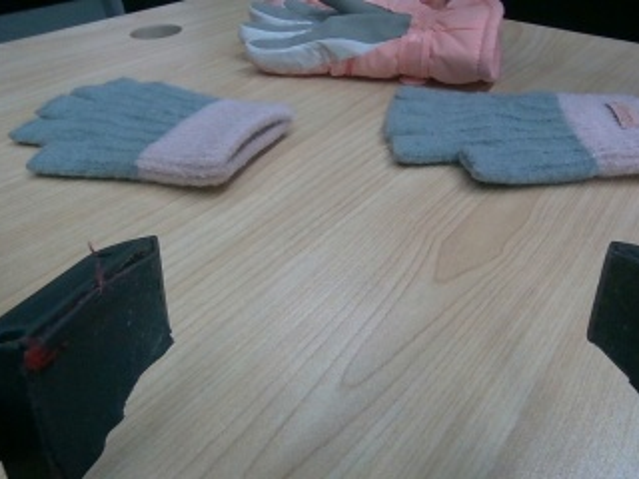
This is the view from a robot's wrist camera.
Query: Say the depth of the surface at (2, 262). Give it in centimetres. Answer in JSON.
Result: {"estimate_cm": 18.8}
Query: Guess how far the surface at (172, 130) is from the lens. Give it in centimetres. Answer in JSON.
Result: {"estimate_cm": 24.6}
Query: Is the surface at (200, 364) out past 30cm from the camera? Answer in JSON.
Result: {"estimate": false}
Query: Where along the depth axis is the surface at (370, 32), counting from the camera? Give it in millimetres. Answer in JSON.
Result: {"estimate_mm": 307}
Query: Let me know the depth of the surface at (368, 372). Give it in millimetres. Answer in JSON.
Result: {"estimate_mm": 140}
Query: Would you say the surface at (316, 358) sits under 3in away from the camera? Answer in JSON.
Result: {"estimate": false}
